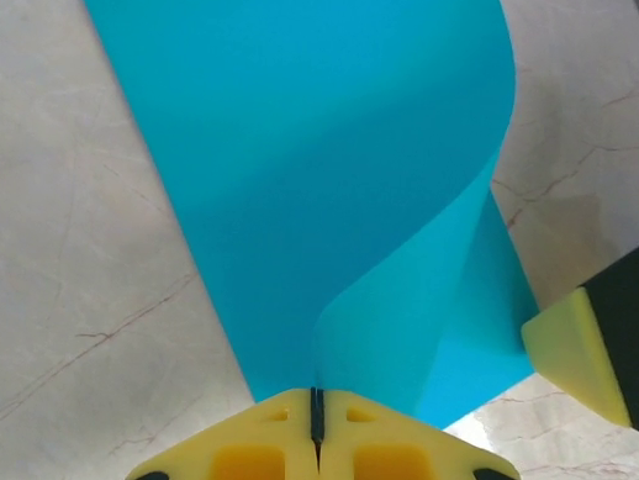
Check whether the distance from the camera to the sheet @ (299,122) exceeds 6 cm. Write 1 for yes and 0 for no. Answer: 1
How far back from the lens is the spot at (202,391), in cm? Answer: ~13.0 cm.
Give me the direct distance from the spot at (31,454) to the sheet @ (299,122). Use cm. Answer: ~11.1 cm.
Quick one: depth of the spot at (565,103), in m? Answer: ~0.168 m.
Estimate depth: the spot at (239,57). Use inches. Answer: ~5.4 in.
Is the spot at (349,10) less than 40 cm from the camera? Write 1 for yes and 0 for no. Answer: 1
